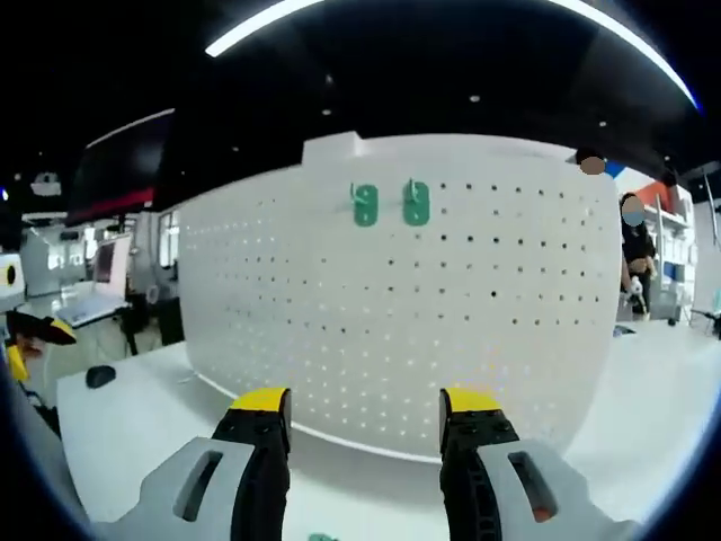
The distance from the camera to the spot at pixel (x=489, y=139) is 217.6 cm.
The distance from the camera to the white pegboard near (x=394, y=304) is 23.9 cm.
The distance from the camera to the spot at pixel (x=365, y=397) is 26.1 cm.
